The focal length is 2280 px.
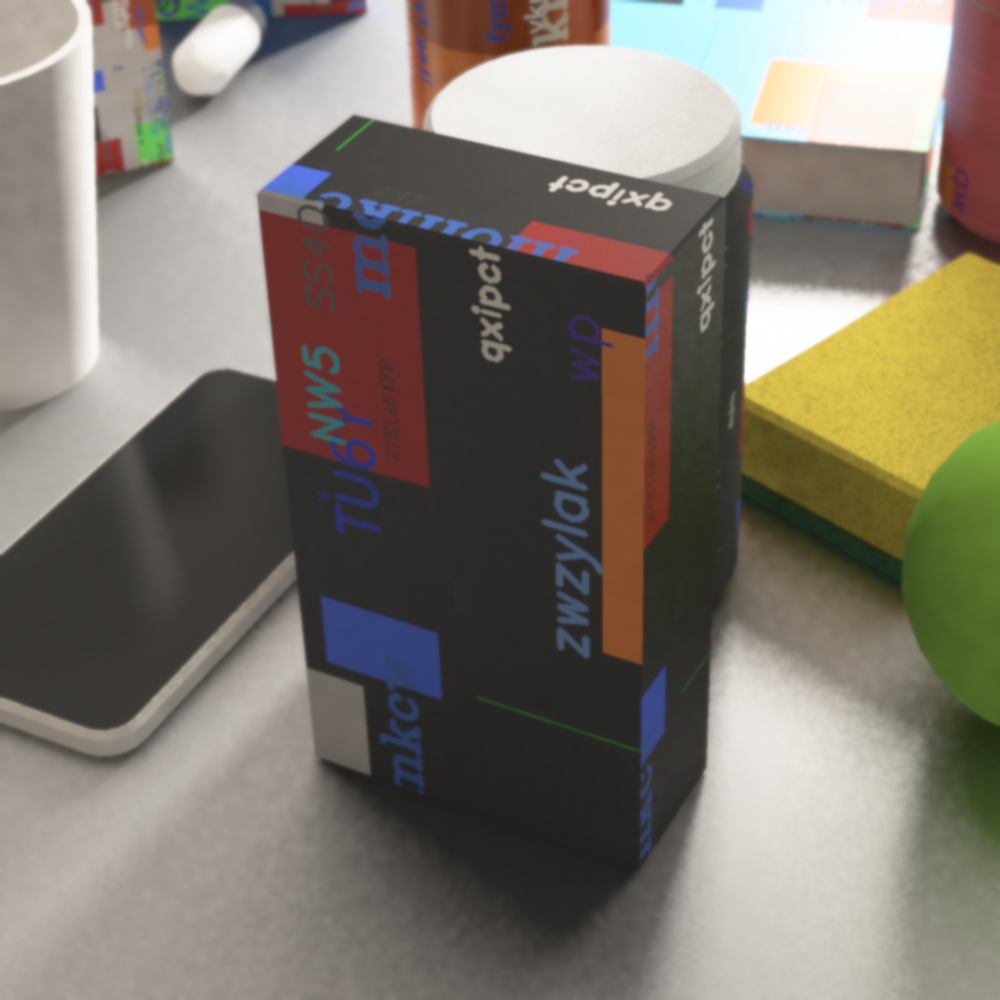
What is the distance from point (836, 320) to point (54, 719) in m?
0.283

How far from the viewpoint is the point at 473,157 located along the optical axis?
1.543 ft

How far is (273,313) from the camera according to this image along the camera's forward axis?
47.9 cm

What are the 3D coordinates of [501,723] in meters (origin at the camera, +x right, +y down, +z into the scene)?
(0.000, 0.051, 0.515)

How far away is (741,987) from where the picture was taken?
492 millimetres

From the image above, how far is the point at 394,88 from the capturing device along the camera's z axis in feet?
2.778

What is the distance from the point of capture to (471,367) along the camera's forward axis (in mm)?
460

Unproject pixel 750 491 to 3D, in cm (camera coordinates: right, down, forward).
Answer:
(6.9, -0.2, 63.2)

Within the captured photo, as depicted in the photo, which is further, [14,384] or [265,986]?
[14,384]

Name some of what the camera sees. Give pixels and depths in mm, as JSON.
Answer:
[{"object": "sponge", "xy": [876, 411], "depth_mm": 612}, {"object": "plug", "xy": [218, 47], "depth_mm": 835}]

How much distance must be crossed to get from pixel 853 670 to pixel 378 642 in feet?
0.425

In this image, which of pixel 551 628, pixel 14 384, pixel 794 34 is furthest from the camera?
pixel 794 34

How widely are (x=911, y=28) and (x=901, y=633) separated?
302 millimetres

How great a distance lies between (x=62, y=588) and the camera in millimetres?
598

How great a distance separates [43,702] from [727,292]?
0.639 feet

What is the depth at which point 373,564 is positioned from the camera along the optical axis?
0.506 metres

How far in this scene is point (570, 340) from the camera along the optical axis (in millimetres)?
444

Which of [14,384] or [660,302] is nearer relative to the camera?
[660,302]
